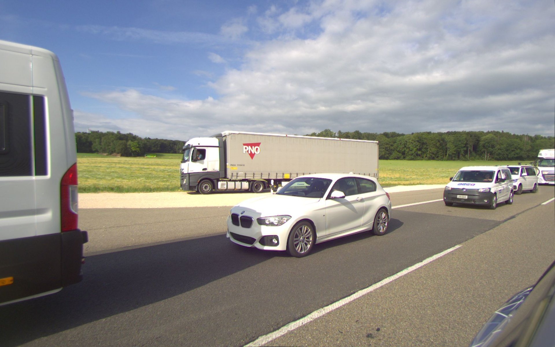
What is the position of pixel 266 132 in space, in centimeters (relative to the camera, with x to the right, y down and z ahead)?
(-51, -255, 2038)

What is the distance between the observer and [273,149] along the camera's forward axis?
2061 centimetres

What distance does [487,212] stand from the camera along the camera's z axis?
1040cm

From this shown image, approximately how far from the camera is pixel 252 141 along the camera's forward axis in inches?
786

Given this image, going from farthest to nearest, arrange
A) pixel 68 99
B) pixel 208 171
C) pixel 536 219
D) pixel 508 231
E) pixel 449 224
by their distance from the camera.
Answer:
1. pixel 208 171
2. pixel 536 219
3. pixel 449 224
4. pixel 508 231
5. pixel 68 99

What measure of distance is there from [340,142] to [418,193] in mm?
7060

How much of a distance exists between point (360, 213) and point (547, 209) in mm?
10186

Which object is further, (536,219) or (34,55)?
(536,219)

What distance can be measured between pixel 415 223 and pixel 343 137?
1541 cm

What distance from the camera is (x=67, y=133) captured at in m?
2.59

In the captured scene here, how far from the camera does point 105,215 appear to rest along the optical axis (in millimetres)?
9376

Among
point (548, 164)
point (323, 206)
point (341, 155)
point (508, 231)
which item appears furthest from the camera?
point (548, 164)

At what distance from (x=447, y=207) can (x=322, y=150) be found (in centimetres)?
1163

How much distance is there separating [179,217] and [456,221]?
835 centimetres

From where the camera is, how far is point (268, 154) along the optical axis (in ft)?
67.1

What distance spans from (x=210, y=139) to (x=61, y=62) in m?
16.3

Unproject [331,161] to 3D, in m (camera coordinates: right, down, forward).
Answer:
(4.56, -0.64, 22.82)

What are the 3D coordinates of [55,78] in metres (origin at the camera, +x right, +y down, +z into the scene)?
(-2.37, -0.96, 3.11)

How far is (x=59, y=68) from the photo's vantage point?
2991mm

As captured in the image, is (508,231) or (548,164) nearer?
(508,231)

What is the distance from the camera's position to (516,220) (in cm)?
866

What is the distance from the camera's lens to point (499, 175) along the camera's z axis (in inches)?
533

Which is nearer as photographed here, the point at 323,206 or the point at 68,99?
the point at 68,99
